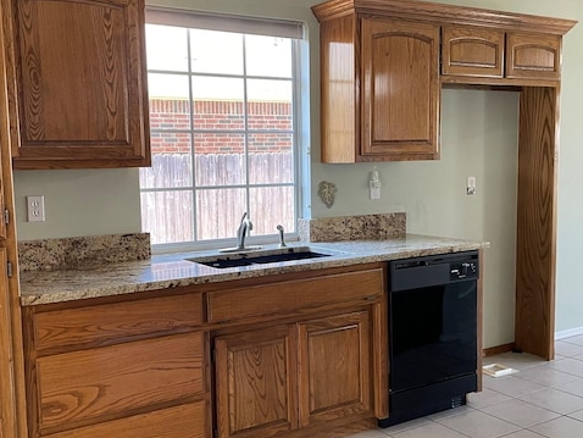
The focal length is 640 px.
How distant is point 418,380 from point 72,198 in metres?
1.90

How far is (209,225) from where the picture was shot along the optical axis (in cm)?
342

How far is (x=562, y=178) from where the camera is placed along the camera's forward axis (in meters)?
4.68

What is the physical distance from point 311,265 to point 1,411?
138 centimetres

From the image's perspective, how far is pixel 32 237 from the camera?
2780 millimetres

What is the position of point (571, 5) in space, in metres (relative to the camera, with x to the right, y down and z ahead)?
(1.92, -1.47, 4.59)

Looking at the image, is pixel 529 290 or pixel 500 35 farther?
pixel 529 290

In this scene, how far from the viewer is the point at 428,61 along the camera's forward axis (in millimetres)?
3478

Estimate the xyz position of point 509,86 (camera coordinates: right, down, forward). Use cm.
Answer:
(134, -82, 406)

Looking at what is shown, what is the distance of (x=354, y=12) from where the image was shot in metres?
3.25

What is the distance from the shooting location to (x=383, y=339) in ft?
10.3

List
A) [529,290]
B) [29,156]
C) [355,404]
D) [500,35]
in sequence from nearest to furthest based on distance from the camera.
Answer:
[29,156], [355,404], [500,35], [529,290]

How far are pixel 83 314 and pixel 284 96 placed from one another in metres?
1.81

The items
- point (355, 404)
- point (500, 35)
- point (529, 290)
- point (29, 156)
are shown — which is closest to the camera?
point (29, 156)

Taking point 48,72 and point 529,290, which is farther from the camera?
point 529,290

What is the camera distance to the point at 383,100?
3.38 m

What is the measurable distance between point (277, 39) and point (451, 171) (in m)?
1.44

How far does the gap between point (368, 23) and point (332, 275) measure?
130cm

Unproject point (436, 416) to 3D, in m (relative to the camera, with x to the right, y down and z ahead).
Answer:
(0.75, 1.03, 3.37)

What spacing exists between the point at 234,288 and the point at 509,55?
7.30 ft

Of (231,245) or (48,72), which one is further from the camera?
(231,245)

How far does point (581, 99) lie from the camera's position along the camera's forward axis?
4.69m

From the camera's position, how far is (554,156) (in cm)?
422
